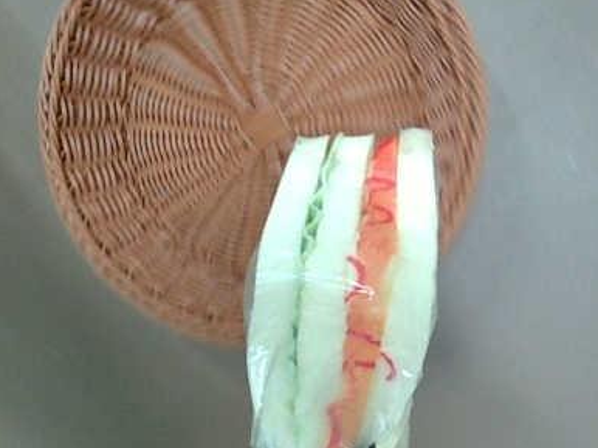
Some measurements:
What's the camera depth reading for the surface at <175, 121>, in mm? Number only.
449
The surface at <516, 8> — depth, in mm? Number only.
399
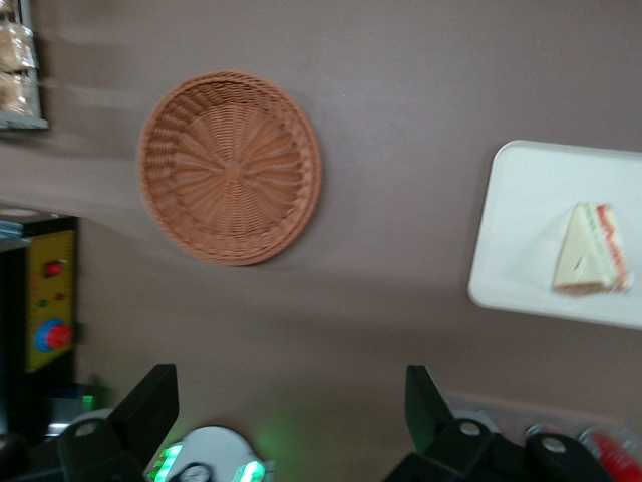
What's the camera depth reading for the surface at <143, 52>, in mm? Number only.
631
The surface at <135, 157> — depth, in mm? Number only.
664
